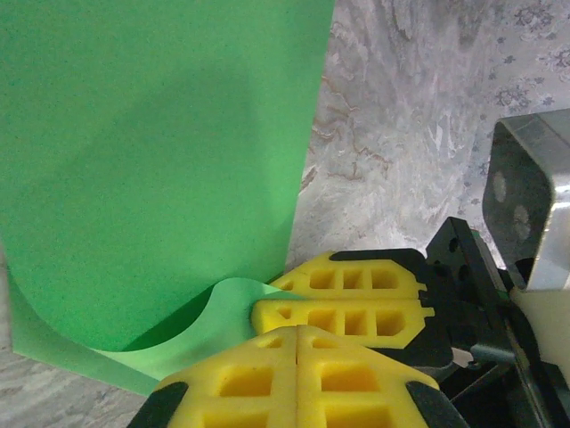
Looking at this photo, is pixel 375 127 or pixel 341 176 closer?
pixel 341 176

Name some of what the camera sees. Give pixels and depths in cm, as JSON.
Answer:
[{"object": "paper", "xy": [161, 161], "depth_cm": 9.3}]

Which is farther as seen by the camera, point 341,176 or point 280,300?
point 341,176

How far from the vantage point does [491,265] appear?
143mm

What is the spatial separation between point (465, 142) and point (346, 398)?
18.96 inches

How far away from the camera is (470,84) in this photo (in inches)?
15.89

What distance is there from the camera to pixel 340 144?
0.573 feet

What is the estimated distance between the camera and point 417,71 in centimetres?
24.1

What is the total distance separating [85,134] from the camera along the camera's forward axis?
0.08 meters

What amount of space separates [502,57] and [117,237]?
0.64 m

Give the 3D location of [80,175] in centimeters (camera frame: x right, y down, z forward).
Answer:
(-4.6, -0.9, 7.7)

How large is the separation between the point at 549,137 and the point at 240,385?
0.333 ft

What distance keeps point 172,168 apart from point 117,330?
0.05 metres

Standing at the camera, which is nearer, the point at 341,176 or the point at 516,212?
the point at 516,212

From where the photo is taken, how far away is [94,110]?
7.6 centimetres

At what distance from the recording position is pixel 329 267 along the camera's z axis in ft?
0.47

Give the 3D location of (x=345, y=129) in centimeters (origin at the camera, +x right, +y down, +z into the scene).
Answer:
(2.8, -4.2, 17.4)

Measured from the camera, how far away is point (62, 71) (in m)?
0.07
